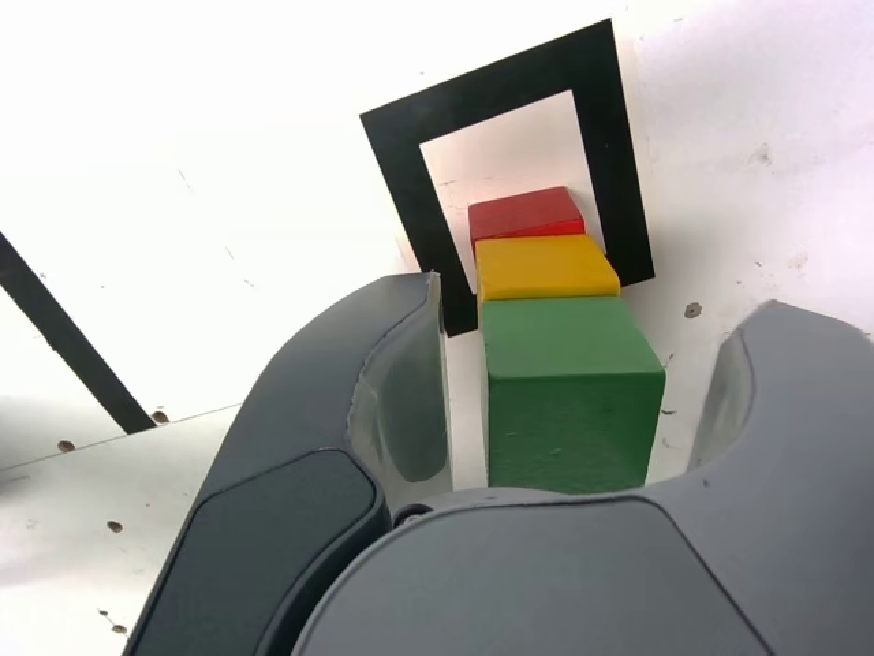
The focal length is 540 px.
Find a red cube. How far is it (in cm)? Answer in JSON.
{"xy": [544, 212], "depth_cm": 19.9}
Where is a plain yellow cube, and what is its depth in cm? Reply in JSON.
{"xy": [516, 267], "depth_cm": 16.5}
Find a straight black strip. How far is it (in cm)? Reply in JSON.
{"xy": [19, 280], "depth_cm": 24.7}
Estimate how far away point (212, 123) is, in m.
0.210
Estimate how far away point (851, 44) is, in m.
0.189
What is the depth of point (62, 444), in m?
0.299
